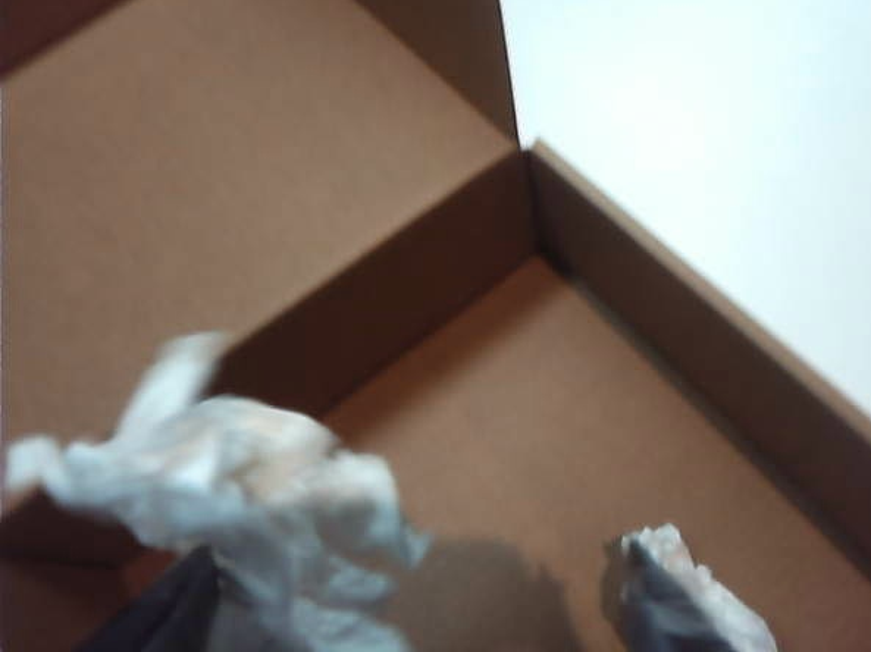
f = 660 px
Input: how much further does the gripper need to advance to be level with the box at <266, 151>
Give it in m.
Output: 0.158 m
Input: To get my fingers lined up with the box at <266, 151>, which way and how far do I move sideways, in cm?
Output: left: 6.6 cm
